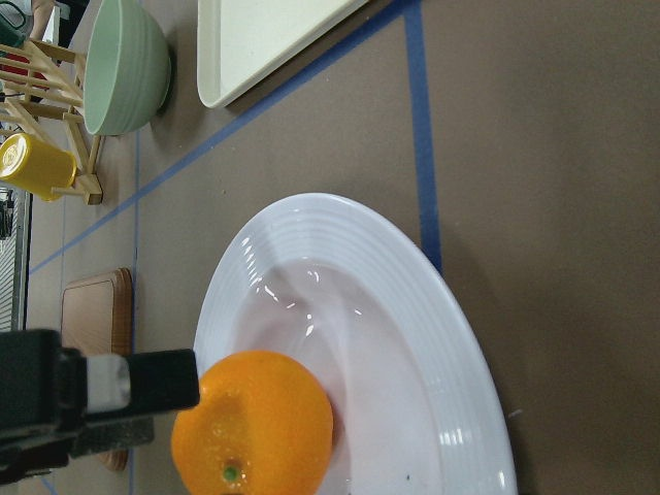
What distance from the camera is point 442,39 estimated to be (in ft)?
0.671

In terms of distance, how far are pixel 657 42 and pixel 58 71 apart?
0.742 metres

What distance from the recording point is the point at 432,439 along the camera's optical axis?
0.605 ft

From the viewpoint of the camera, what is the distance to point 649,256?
0.140 m

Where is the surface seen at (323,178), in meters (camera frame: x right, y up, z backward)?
(-0.004, 0.037, -0.264)

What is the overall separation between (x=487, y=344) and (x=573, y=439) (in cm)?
4.1

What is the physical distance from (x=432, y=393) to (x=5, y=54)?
32.69 inches

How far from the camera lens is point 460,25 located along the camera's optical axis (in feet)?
0.649

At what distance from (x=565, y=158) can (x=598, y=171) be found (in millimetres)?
12

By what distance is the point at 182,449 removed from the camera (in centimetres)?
21.6

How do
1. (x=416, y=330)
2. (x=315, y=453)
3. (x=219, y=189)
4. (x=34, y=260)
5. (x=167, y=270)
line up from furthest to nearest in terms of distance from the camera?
(x=34, y=260)
(x=167, y=270)
(x=219, y=189)
(x=315, y=453)
(x=416, y=330)

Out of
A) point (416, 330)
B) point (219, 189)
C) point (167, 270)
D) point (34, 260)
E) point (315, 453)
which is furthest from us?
point (34, 260)

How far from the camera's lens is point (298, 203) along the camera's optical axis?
217mm

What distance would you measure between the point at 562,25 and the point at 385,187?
0.314ft

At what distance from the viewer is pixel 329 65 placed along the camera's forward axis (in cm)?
26.6

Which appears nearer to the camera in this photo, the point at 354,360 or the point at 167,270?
the point at 354,360

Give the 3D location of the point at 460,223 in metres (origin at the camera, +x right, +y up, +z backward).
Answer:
(0.052, 0.009, -0.192)

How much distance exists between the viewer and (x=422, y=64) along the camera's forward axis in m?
0.213

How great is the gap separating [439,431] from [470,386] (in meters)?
0.028

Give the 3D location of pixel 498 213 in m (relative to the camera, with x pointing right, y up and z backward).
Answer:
(0.063, 0.012, -0.179)

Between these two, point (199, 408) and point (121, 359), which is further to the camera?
point (199, 408)

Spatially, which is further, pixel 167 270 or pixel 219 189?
pixel 167 270

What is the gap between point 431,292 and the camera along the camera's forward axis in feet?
0.528
